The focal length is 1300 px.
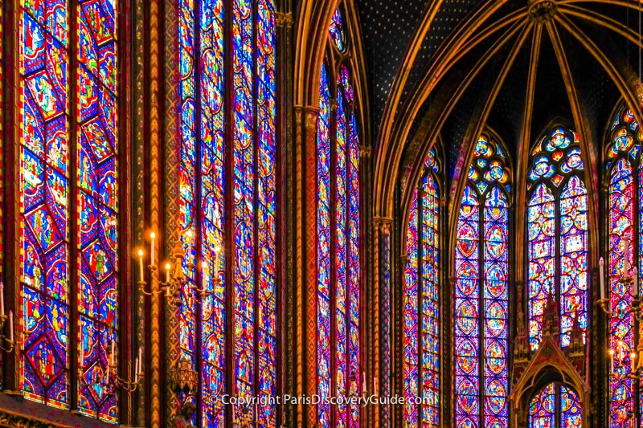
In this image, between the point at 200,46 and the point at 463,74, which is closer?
the point at 200,46

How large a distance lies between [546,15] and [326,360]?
11187mm

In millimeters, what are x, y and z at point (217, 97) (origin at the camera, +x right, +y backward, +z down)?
(-1656, -20688, -1854)

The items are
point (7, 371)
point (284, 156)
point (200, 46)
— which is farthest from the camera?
point (284, 156)

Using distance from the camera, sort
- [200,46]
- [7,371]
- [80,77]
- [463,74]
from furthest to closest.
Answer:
[463,74]
[200,46]
[80,77]
[7,371]

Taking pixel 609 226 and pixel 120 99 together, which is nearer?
pixel 120 99

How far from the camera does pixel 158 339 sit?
1691cm

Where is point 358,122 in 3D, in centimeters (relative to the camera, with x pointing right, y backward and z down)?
(84, -3005, -212)

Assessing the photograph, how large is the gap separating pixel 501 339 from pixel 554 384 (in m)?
2.07

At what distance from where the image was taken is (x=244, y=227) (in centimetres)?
2133

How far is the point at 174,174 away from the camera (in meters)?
17.5

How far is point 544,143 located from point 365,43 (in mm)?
7923

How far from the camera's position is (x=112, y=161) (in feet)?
54.2

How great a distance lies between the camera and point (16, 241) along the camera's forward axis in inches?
540

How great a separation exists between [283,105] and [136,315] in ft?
27.4

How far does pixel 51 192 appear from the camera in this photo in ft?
48.7

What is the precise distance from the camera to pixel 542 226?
35219 mm

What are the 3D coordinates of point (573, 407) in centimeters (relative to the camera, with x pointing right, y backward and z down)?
(647, -3341, 498)

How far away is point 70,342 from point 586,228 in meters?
21.7

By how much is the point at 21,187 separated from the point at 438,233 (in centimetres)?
2208

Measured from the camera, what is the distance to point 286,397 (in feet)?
75.3

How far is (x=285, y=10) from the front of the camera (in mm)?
24172

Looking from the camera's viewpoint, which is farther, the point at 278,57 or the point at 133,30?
the point at 278,57
